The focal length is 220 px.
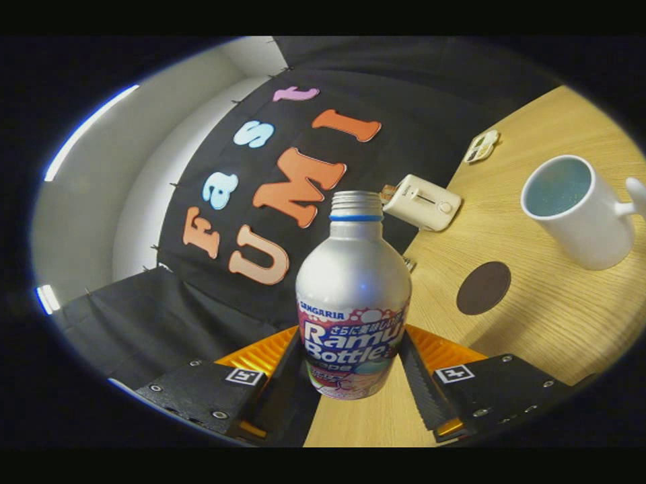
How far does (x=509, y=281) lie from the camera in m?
0.219

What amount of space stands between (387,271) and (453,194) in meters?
0.503

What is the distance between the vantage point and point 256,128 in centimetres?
87.2

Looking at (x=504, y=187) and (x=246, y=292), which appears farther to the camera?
(x=246, y=292)

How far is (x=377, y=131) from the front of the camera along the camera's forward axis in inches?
30.54

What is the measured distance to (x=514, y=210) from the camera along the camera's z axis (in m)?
0.265

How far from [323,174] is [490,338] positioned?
0.846m

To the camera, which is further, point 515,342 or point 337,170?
point 337,170

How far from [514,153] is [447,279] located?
0.356 meters

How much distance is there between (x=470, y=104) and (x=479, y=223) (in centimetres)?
77.1

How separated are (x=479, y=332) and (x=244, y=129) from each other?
3.851ft

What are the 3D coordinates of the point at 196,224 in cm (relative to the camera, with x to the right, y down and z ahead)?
(-67.9, -11.1, 103.9)

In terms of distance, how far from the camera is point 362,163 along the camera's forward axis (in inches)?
32.75

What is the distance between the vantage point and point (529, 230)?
0.708 feet

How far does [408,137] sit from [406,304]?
0.888 meters

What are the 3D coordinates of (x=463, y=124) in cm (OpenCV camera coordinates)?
(57.3, -59.0, 66.4)

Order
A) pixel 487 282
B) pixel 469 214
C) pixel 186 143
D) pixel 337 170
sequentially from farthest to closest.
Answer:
pixel 186 143
pixel 337 170
pixel 469 214
pixel 487 282

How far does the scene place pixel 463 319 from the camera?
279mm

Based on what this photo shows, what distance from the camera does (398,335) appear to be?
0.114 metres

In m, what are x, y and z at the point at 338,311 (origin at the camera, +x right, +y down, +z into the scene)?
(0.007, 0.038, 0.100)

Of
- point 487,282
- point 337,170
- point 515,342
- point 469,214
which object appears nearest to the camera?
point 515,342

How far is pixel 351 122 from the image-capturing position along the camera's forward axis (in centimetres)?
78.7

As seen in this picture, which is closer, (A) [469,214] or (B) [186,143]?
(A) [469,214]
